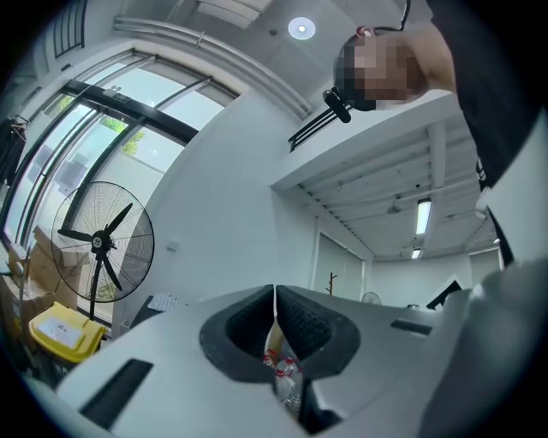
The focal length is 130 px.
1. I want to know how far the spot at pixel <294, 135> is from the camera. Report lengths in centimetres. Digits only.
229.3
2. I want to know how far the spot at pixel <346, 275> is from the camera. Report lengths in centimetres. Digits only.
307.8
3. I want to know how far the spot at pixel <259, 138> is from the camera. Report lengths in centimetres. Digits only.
200.3
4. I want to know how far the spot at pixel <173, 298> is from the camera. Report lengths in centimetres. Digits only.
70.6
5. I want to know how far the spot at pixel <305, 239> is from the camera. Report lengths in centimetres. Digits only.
218.3
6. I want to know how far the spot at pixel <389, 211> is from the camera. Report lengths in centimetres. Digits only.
149.6
